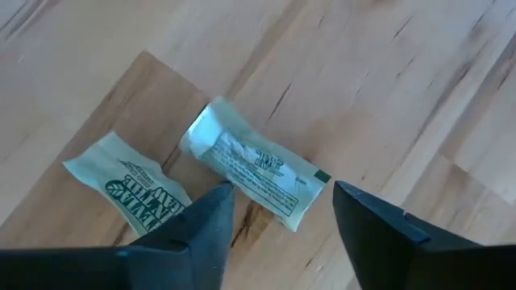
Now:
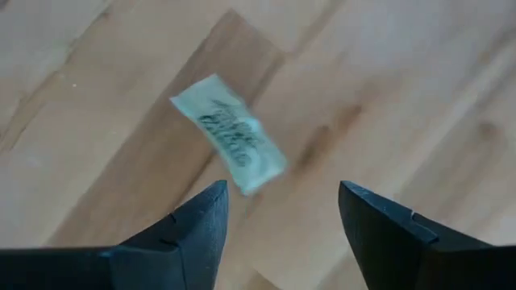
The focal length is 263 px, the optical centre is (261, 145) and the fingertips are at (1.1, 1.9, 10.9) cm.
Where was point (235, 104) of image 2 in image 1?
[150, 166]
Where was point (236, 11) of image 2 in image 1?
[151, 53]
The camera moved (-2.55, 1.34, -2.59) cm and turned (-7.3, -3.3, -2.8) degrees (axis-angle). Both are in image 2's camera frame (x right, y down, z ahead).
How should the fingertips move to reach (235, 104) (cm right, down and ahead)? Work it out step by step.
In image 1: (150, 166)
Lens distortion: small
With the camera's turn undone = (150, 166) rotated by (7.3, 3.3, 2.8) degrees = (167, 127)
Shift in x = 167 − 235 = -68 px
Pixels from centre = 167 − 261 = -94 px
Depth = (focal length × move right − pixels from centre × move ahead) ÷ shift = (263 × (-2.55) − (-94) × (-2.59)) ÷ (-68) = (-670.65 − 243.46) ÷ (-68) = -914.11 ÷ (-68) = 13.4 cm
Right of the camera = (x − centre x) × depth ÷ focal length = (235 − 261) × 13.4 ÷ 263 = -1.3 cm
Down from the camera = (y − centre y) × depth ÷ focal length = (104 − 145) × 13.4 ÷ 263 = -2.1 cm
From the fingertips = (right, down, depth) − fingertips = (-1.3, -2.1, 13.4) − (1.1, 1.9, 10.9) = (-2.4, -4.0, 2.5) cm
If I closed now, would that point be between the fingertips? no
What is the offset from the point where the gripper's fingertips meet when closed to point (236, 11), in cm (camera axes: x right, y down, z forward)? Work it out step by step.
In image 1: (151, 53)
Lens distortion: small
With the camera's turn undone = (151, 53) rotated by (7.3, 3.3, 2.8) degrees = (168, 11)
Shift in x = 168 − 236 = -68 px
Pixels from centre = 168 − 261 = -93 px
Depth = (focal length × move right − pixels from centre × move ahead) ÷ shift = (263 × (-2.55) − (-93) × (-2.59)) ÷ (-68) = (-670.65 − 240.87) ÷ (-68) = -911.52 ÷ (-68) = 13.4 cm
Right of the camera = (x − centre x) × depth ÷ focal length = (236 − 261) × 13.4 ÷ 263 = -1.3 cm
Down from the camera = (y − centre y) × depth ÷ focal length = (11 − 145) × 13.4 ÷ 263 = -6.8 cm
From the fingertips = (right, down, depth) − fingertips = (-1.3, -6.8, 13.4) − (1.1, 1.9, 10.9) = (-2.4, -8.7, 2.5) cm
If I closed now, would that point be between the fingertips? no
